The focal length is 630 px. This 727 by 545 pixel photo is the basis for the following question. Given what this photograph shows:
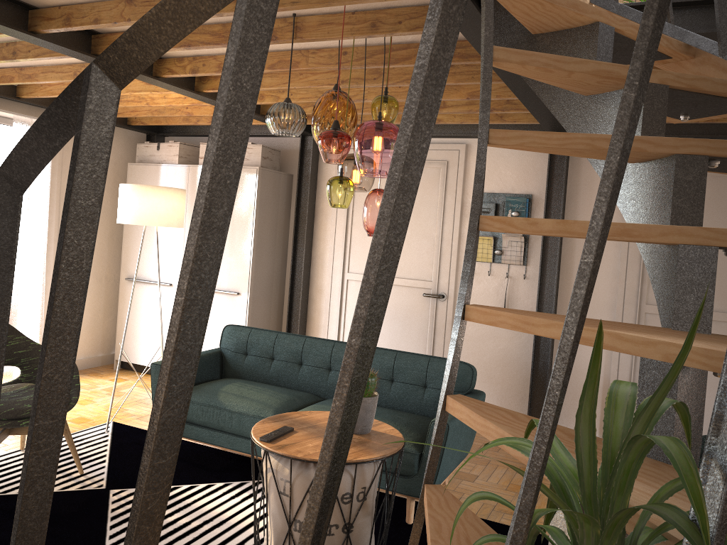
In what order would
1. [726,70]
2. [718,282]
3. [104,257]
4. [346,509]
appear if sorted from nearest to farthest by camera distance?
1. [726,70]
2. [346,509]
3. [718,282]
4. [104,257]

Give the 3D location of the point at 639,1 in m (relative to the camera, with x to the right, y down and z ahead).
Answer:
(2.04, -1.81, 4.66)

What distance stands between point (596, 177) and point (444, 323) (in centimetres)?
166

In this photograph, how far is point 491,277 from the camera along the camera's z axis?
5130 millimetres

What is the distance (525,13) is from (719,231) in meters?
0.94

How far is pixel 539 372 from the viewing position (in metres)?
4.87

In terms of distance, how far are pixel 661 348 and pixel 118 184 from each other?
233 inches

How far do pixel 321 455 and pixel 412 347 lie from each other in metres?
4.84

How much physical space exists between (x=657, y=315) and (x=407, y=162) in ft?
14.9

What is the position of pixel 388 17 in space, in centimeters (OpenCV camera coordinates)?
(11, -100, 275)

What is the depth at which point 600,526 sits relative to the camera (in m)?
0.80

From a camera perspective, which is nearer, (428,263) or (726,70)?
(726,70)

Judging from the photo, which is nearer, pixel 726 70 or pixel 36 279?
pixel 726 70

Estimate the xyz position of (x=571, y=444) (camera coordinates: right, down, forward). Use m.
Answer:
(0.41, 0.40, 1.25)

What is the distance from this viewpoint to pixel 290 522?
8.21 ft

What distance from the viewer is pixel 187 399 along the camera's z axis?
0.70 m

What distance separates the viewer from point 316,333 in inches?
229

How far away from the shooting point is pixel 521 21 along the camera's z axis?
2007mm

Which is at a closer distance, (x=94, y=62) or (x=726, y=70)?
(x=94, y=62)

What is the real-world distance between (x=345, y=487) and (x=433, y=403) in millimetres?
1393

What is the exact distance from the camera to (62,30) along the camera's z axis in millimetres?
3081

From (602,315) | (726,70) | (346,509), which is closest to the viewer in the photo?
(726,70)

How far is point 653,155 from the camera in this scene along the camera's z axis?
1.63 meters
